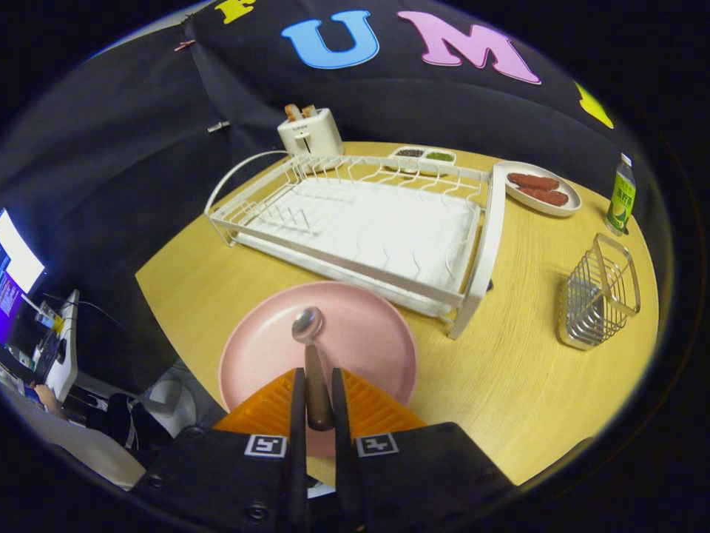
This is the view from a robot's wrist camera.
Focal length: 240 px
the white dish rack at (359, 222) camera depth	35.9 centimetres
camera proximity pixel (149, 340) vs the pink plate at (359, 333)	the pink plate at (359, 333)
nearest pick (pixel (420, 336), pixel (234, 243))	pixel (420, 336)
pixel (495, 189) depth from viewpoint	16.0 centimetres
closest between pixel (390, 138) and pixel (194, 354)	pixel (194, 354)
